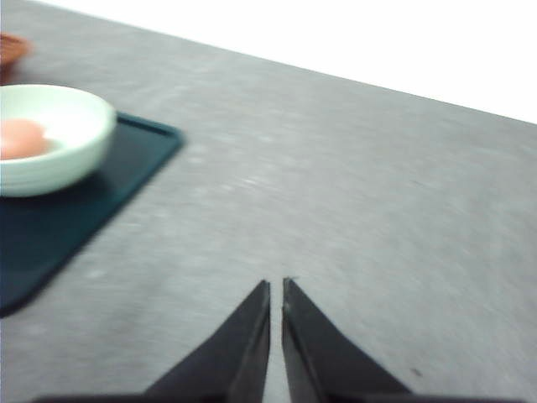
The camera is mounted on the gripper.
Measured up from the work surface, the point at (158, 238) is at 0 centimetres.
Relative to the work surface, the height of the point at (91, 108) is 5 centimetres.
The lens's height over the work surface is 24 centimetres.
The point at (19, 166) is 6 centimetres above the work surface.
